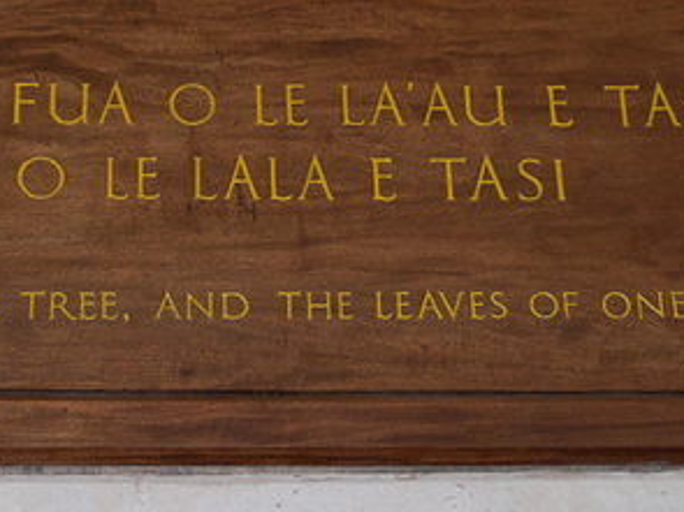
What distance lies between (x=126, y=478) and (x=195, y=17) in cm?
71

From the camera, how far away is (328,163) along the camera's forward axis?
2.11 meters

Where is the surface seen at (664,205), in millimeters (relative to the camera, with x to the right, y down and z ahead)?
(452, -74, 2133)

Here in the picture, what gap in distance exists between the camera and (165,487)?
191cm

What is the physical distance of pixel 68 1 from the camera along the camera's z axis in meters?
2.16

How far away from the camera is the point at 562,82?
221cm

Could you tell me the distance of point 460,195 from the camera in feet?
6.91

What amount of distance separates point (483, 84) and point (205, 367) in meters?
0.62

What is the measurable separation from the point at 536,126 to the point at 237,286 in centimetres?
51

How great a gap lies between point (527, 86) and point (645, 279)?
340mm

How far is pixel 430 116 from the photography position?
2.16 meters

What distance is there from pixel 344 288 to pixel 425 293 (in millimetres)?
111

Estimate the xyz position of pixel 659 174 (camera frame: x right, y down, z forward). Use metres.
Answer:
(0.45, -0.12, 2.15)

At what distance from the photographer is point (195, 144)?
6.86 ft

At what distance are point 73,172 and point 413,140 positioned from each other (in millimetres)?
498

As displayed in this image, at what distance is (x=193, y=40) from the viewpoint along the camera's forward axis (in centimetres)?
216

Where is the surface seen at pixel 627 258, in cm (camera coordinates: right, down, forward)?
(39, 0, 209)

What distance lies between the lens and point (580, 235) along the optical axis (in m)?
2.09
